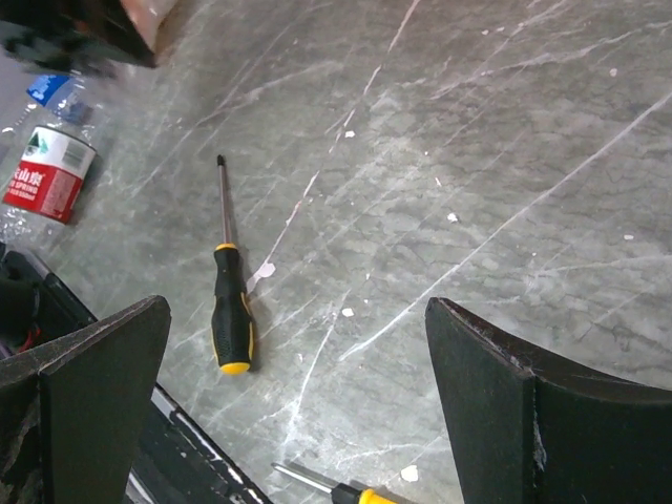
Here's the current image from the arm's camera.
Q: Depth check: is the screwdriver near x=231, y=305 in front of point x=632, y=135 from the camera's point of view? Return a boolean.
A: false
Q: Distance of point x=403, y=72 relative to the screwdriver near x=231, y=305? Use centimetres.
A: about 22.2 centimetres
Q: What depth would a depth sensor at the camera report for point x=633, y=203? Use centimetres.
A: about 26.1 centimetres
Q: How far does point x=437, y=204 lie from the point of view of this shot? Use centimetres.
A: about 31.2 centimetres
